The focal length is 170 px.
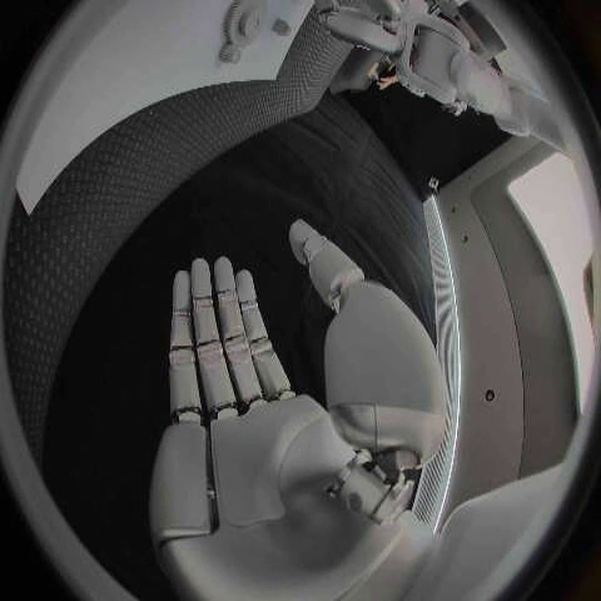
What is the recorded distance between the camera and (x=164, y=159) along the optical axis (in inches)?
6.00

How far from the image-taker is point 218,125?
0.203 metres

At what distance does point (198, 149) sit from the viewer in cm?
20.2

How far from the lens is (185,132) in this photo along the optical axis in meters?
0.155

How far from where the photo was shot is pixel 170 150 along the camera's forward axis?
0.502 feet

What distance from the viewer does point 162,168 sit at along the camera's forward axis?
0.158 m

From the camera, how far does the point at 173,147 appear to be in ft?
0.501

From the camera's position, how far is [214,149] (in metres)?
0.240

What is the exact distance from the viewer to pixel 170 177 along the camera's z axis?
18.5 centimetres
